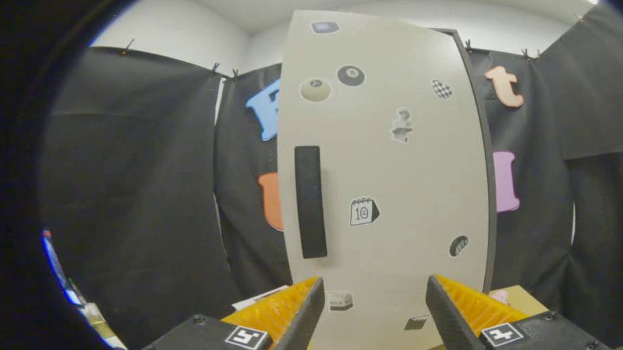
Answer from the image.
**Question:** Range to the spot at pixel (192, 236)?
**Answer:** Approx. 94.0 centimeters.

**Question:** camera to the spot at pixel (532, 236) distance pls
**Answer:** Approx. 57.9 centimeters.

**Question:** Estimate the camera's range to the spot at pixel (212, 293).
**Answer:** Approx. 91.6 centimeters.

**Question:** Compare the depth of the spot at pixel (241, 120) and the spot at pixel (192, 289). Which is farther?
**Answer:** The spot at pixel (241, 120).

